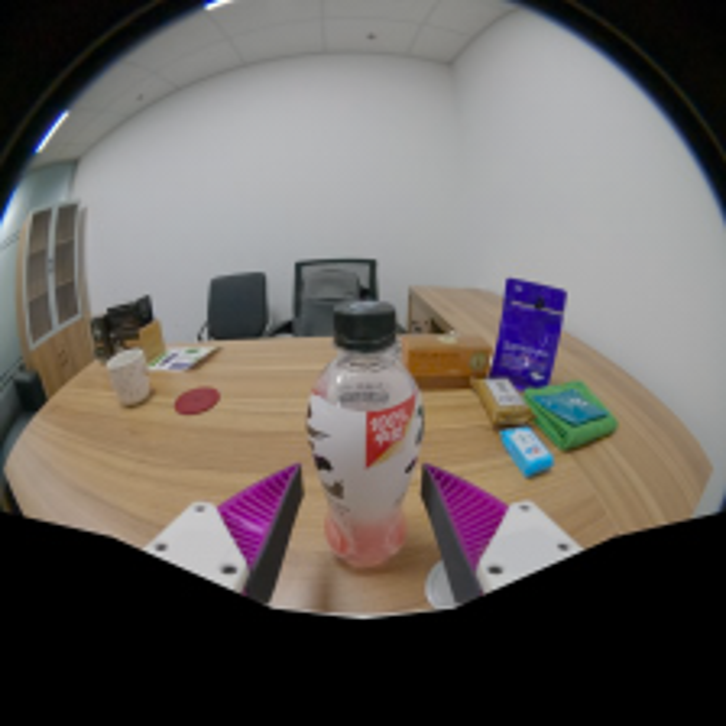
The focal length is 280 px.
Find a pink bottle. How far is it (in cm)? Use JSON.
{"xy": [367, 413], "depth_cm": 12.8}
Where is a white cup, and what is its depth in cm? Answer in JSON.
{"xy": [128, 371], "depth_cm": 37.2}
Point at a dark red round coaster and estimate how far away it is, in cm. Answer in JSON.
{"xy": [199, 400], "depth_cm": 43.4}
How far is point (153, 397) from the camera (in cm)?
44.1
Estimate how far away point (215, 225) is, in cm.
151.1
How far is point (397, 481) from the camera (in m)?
0.145
